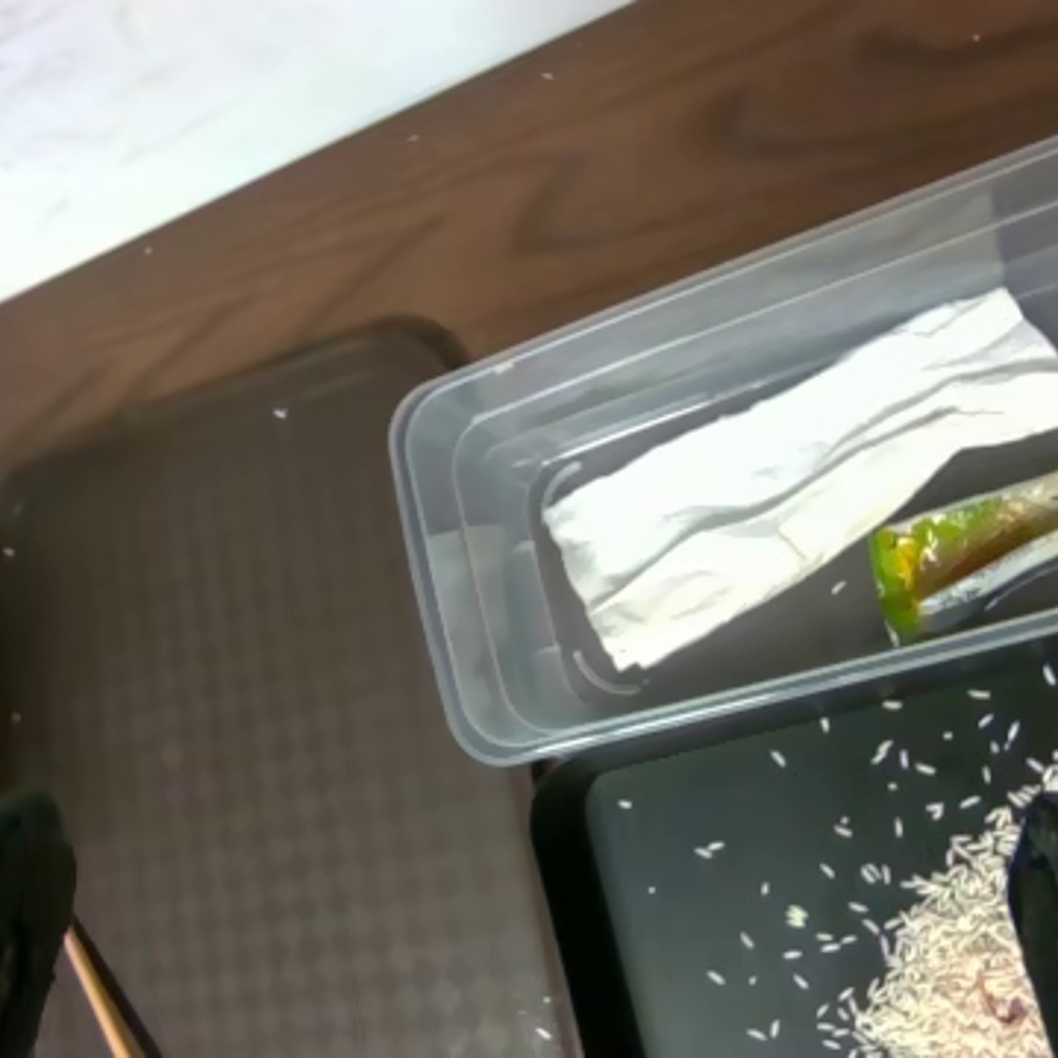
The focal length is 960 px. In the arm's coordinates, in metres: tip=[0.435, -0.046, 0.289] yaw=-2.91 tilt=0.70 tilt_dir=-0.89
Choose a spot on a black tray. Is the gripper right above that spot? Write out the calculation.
Black tray: pixel (659, 906)
Spot straight below the gripper: (796, 753)
Error right in the picture: about -0.054 m
Error up in the picture: about -0.060 m
Picture right, in the arm's axes = (cos(yaw), sin(yaw)) = (cos(-2.91), sin(-2.91)) = (-0.973, -0.230)
Picture up, in the arm's axes = (-sin(yaw), cos(yaw)) = (0.230, -0.973)
Move = error right * picture right + error up * picture up = -0.054 * (-0.973, -0.230) + (-0.060) * (0.230, -0.973) = (0.039, 0.071) m
Target = tip + move = (0.435, -0.046) + (0.039, 0.071) = (0.474, 0.025) m
Length of the move = sqrt(0.039^2 + 0.071^2) = 0.081 m
Lined up (within 0.02 m)? 0.081 >= 0.02, so no
